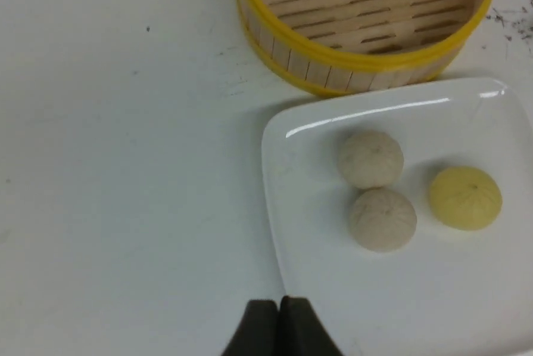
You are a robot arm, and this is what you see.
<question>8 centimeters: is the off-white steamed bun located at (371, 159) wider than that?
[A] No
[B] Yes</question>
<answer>[A]</answer>
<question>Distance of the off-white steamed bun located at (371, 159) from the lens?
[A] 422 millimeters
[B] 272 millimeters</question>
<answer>[A]</answer>
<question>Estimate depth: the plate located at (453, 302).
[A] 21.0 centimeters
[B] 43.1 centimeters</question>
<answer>[B]</answer>
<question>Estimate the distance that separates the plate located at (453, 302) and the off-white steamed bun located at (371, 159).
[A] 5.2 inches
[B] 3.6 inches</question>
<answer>[A]</answer>
